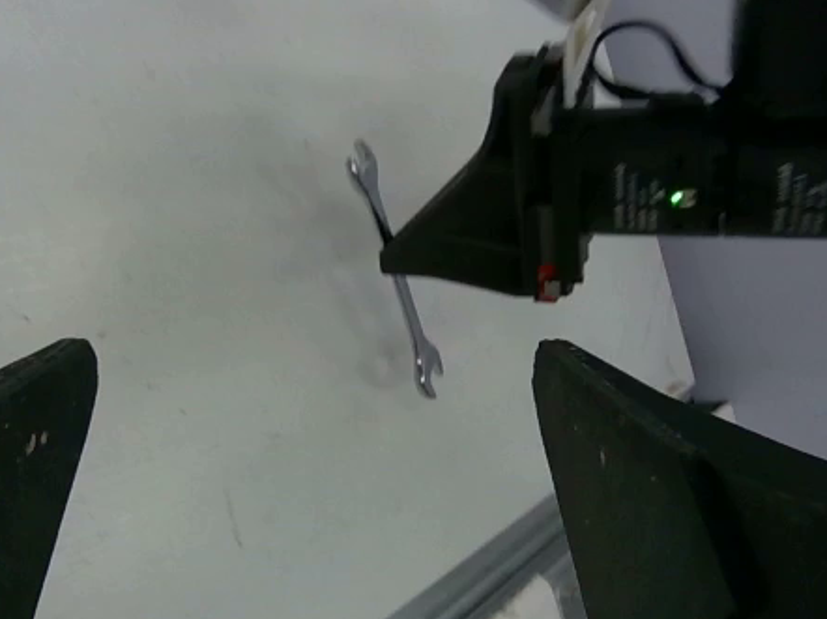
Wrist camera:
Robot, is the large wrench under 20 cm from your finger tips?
No.
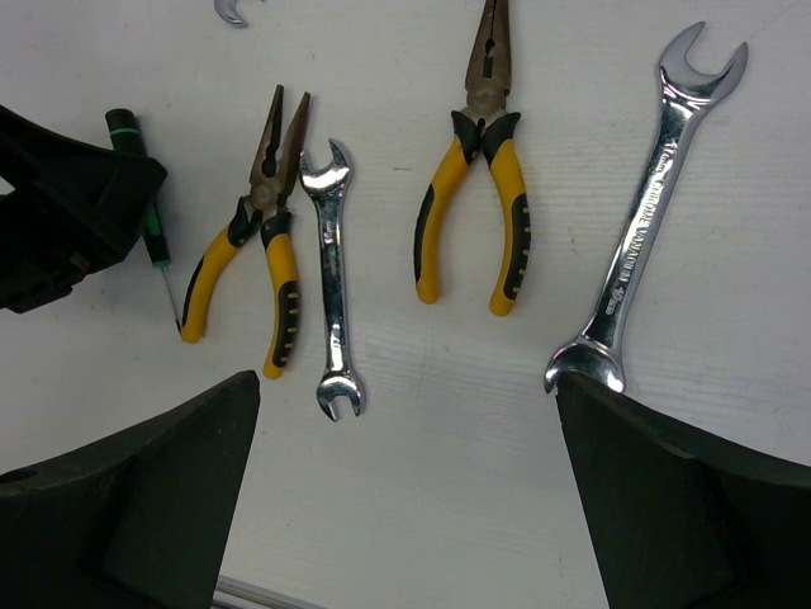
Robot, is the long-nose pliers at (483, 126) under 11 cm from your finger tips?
No.
